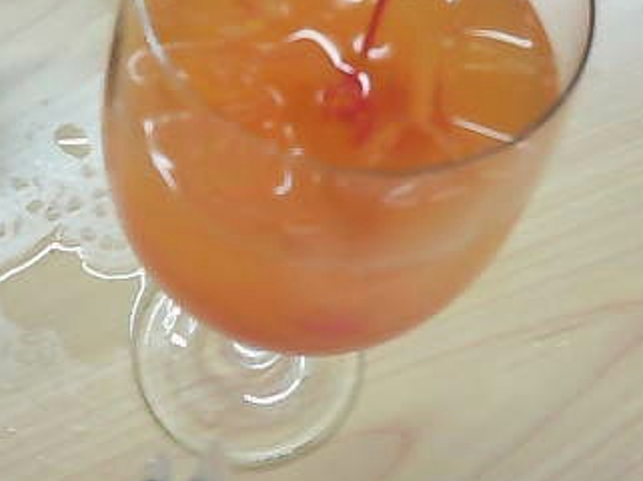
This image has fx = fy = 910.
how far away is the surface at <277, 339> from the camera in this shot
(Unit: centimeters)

15.7

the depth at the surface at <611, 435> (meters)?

0.313

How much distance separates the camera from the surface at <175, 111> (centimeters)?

12.6

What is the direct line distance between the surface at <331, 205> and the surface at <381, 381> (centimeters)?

18.9

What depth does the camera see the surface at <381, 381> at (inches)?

12.1

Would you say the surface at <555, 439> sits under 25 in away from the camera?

yes

